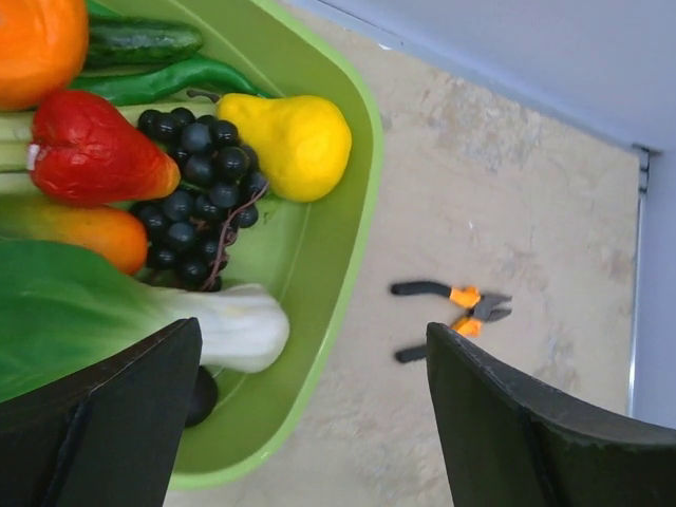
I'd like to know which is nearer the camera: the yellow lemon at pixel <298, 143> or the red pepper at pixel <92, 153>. the red pepper
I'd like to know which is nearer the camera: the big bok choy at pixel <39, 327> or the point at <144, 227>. the big bok choy at pixel <39, 327>
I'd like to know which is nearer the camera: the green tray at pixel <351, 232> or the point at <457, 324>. the green tray at pixel <351, 232>
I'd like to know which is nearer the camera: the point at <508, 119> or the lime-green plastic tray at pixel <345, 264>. the lime-green plastic tray at pixel <345, 264>
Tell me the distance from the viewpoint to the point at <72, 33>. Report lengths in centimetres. around 22.3 cm
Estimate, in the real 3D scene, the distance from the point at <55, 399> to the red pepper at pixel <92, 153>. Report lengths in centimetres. around 16.8 cm
